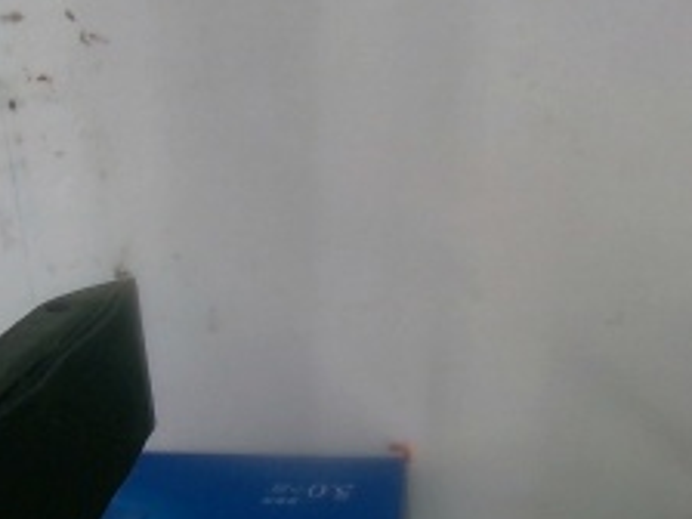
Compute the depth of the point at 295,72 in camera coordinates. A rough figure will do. around 0.25 m
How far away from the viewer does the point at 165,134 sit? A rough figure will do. around 0.26 m
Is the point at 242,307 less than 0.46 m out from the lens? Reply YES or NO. YES
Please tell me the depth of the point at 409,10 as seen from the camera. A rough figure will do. around 0.24 m
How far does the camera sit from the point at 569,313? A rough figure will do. around 0.26 m
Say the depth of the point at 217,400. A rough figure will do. around 0.28 m
